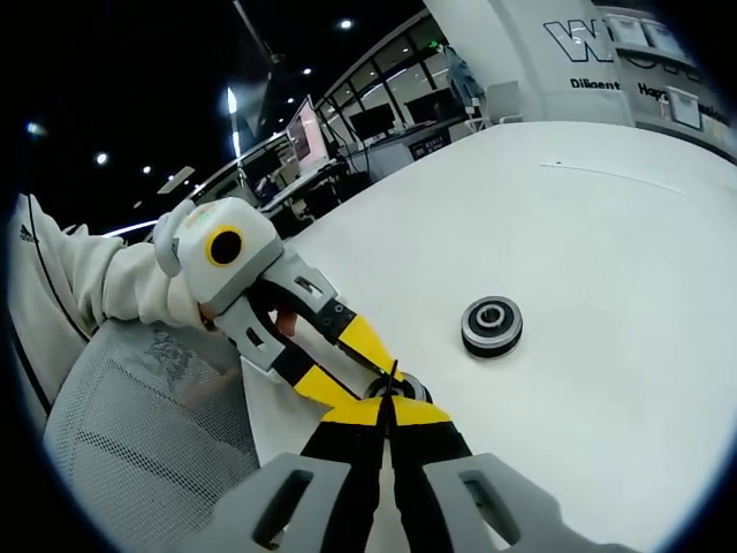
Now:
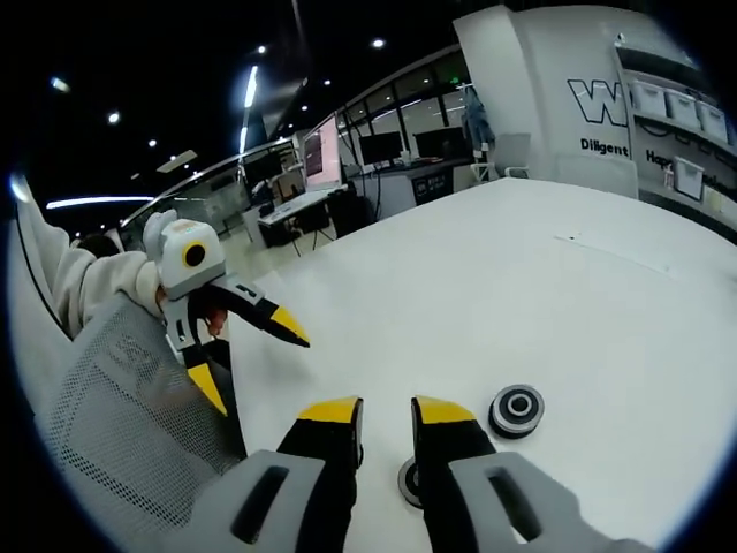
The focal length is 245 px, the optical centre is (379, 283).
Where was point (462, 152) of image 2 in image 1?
[454, 111]
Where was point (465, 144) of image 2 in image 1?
[456, 103]
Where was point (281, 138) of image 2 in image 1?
[275, 134]
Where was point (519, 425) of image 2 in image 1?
[493, 338]
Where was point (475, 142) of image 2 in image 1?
[464, 99]
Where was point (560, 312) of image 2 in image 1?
[544, 227]
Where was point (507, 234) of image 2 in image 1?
[491, 170]
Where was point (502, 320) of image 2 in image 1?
[481, 243]
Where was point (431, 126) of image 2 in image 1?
[419, 92]
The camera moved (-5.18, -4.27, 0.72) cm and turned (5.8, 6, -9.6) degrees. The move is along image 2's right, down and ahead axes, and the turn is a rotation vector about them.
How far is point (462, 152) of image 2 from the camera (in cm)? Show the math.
In image 1: (454, 111)
Lens distortion: too large to triangulate
Depth ≈ 221.7 cm
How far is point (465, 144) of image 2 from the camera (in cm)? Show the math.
In image 1: (456, 103)
Lens distortion: too large to triangulate
Depth ≈ 218.0 cm
